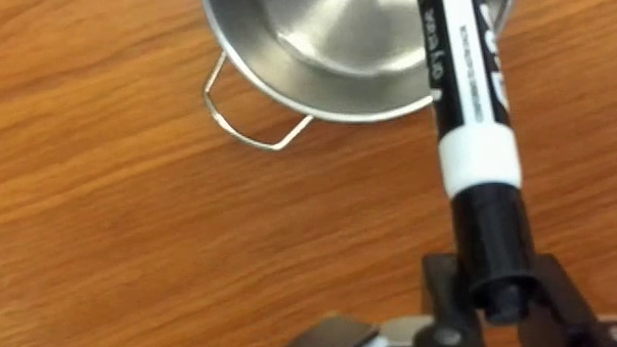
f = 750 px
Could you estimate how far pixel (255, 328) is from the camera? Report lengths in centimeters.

Roughly 34.0 cm.

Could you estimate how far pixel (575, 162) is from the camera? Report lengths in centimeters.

Roughly 30.0 cm.

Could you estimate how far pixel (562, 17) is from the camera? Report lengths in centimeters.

Roughly 28.6 cm.

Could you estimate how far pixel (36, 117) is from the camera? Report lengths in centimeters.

Roughly 32.8 cm.

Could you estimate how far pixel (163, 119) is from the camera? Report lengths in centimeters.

Roughly 32.0 cm.

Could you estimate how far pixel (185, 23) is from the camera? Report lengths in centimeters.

Roughly 30.8 cm.

